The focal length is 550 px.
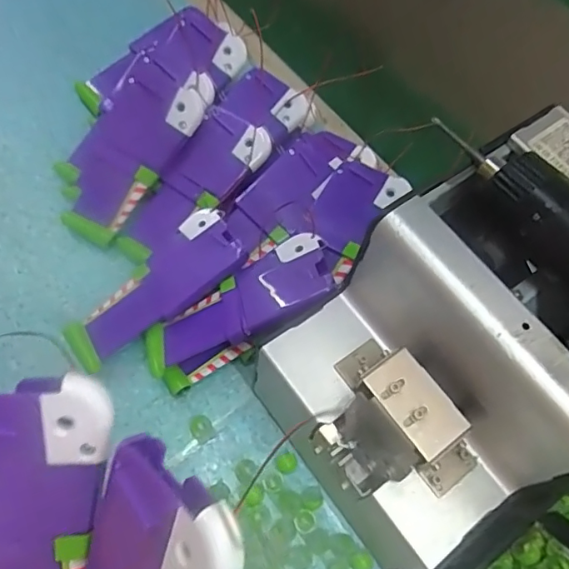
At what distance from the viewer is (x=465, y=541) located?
0.23m

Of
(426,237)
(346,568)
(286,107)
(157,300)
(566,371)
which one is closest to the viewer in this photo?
(566,371)

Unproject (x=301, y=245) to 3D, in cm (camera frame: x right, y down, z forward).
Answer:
(1.0, -2.3, 32.5)

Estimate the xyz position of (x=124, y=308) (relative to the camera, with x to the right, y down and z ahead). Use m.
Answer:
(-0.098, 0.015, 0.336)

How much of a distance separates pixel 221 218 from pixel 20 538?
0.711 feet

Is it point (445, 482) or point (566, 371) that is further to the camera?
point (445, 482)

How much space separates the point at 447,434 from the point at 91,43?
401mm

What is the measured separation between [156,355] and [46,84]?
0.25 m

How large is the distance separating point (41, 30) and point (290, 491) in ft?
1.35

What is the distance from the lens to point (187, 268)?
0.34m

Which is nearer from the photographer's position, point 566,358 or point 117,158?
point 566,358

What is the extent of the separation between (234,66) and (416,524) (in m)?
0.32

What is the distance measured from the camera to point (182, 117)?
0.36 meters

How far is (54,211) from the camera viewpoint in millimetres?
369

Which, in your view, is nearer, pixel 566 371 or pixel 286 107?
pixel 566 371

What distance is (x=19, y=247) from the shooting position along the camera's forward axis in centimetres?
36.5

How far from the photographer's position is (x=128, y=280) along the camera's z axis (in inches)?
13.54

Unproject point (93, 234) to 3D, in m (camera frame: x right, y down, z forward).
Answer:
(-0.127, -0.033, 0.365)

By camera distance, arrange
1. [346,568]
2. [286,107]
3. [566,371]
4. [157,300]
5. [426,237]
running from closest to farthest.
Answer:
[566,371], [426,237], [346,568], [157,300], [286,107]

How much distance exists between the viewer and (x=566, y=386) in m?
0.20

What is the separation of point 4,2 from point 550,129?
46.2 cm

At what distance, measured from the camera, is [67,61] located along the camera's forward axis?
0.44 metres

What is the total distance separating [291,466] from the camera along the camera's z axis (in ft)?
1.02
